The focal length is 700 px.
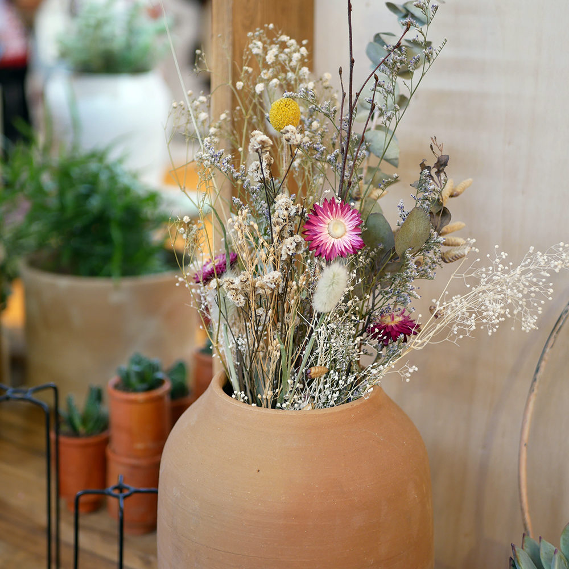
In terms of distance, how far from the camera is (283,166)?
0.75 m

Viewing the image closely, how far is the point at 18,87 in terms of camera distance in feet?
9.50

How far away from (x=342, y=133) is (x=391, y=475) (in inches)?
14.0

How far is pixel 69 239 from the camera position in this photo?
1.55m

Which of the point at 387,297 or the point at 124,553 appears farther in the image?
the point at 124,553

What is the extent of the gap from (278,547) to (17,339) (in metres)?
1.47

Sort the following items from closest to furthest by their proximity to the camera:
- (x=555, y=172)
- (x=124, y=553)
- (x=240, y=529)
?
(x=240, y=529)
(x=555, y=172)
(x=124, y=553)

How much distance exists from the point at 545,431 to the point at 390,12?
560mm

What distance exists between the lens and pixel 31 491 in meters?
1.27

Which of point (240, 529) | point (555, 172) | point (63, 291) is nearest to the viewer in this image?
point (240, 529)

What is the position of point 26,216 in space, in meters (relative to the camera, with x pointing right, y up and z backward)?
(-0.58, 0.15, -1.59)

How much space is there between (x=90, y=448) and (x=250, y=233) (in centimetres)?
61

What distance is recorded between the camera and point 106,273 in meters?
1.53

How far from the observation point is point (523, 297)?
2.84 feet

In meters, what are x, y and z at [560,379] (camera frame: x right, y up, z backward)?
(0.34, -0.11, -0.85)

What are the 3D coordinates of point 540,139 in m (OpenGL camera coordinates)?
(0.30, 0.17, -0.82)

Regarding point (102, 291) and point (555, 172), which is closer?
point (555, 172)

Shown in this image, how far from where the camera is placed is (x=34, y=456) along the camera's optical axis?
1.39 meters

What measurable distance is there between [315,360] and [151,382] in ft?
1.51

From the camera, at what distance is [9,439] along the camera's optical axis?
1.45 m

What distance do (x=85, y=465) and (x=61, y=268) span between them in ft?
1.81

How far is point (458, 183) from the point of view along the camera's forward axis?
89 cm

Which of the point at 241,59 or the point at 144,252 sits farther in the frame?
the point at 144,252
